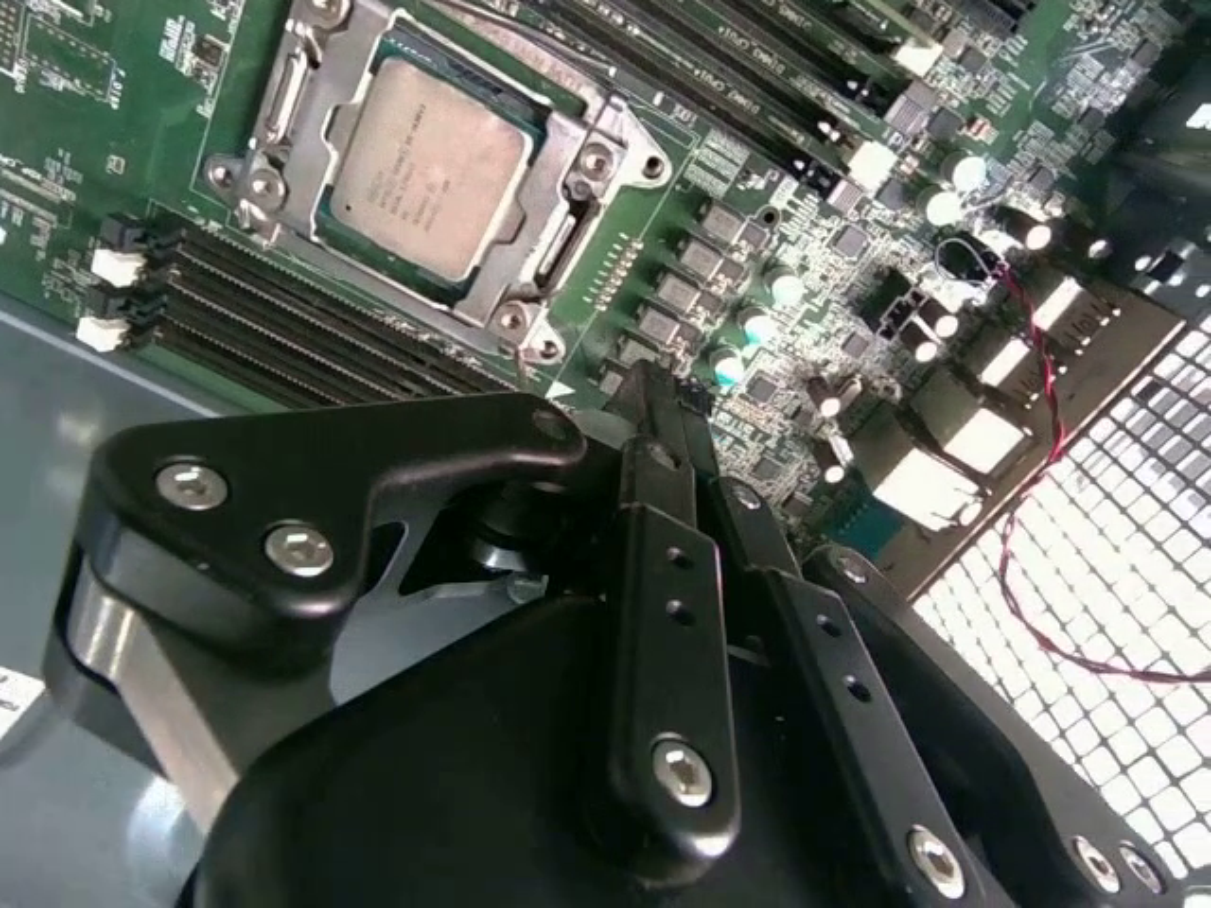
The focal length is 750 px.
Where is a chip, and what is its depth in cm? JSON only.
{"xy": [436, 165], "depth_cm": 18.0}
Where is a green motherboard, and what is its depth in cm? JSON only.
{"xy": [776, 156], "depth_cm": 17.9}
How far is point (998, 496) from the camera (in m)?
0.190
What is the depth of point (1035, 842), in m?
0.079
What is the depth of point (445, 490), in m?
0.096
